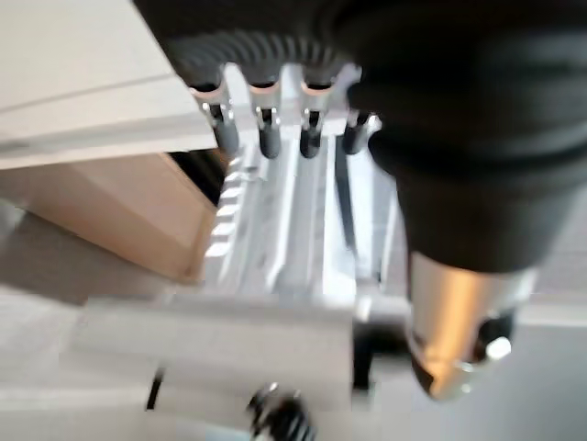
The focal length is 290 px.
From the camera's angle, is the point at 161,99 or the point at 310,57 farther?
the point at 161,99

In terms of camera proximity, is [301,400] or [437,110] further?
[301,400]

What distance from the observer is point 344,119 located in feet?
0.646

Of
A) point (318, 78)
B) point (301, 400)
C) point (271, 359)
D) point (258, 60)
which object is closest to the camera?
point (258, 60)

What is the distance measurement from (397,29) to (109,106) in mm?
296

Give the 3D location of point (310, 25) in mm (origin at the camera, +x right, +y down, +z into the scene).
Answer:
(2, -42, 57)

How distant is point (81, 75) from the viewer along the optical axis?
0.760 feet

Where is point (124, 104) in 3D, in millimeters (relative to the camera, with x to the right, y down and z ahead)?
(-156, -118, 256)

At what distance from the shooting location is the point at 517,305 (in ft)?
0.248

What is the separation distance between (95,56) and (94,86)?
0.035 metres

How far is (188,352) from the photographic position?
0.213 metres

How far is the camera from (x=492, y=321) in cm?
7.8

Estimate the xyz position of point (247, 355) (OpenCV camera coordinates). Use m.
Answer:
(-0.037, 0.083, 0.203)

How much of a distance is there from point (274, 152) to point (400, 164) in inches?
5.24

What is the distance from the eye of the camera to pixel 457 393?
0.107m

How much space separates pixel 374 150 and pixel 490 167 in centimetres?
2.3

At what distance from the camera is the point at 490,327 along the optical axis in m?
0.079

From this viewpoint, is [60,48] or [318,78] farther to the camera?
[60,48]

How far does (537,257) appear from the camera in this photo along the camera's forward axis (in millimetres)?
62

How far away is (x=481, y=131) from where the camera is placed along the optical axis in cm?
4.8

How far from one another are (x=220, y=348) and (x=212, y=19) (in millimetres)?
198

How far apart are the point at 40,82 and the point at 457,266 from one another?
0.340 meters

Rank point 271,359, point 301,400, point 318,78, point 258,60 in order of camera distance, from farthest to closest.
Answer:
point 301,400
point 271,359
point 318,78
point 258,60
